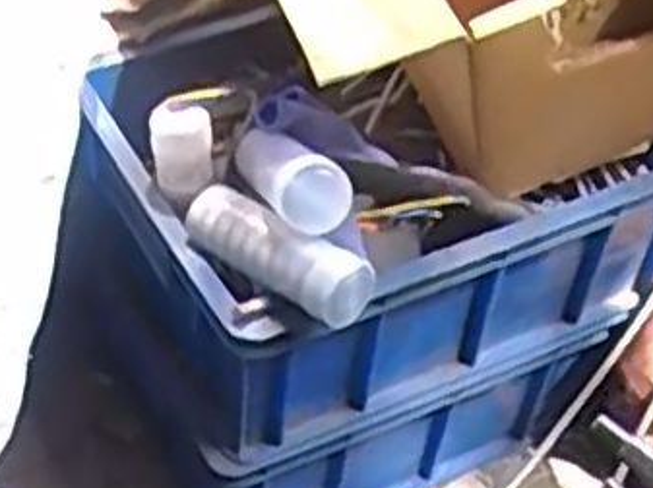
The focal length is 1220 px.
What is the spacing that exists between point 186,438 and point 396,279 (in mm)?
239

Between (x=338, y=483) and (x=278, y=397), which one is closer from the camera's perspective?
(x=278, y=397)

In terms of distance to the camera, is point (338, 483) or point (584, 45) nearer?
point (584, 45)

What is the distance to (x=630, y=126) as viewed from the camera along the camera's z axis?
87.0 cm

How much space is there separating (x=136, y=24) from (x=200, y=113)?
0.562ft

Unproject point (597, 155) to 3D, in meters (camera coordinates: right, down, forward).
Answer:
(0.192, -0.062, 0.894)

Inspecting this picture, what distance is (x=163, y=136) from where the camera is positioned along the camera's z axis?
0.794 meters

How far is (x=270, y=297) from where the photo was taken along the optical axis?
74.5 cm

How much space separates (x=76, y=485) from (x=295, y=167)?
393 mm

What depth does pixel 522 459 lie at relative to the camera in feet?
3.385

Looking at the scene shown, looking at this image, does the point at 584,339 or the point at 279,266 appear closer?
the point at 279,266

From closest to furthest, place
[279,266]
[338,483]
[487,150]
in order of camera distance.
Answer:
[279,266], [487,150], [338,483]

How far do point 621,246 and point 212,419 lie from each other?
0.345 meters

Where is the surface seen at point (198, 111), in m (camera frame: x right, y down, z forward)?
(-0.084, -0.087, 0.797)

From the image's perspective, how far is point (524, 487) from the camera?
39.48 inches

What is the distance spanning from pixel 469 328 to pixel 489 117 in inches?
6.38

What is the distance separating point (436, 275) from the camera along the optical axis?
79.8cm

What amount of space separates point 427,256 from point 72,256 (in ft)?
0.829

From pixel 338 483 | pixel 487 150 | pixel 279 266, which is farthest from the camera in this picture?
pixel 338 483

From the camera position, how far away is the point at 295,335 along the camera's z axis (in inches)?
29.46

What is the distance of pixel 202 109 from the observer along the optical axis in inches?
31.48

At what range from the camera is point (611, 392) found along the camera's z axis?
0.971 meters

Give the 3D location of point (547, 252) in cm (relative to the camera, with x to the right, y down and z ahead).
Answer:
(15.1, 0.6, 85.5)
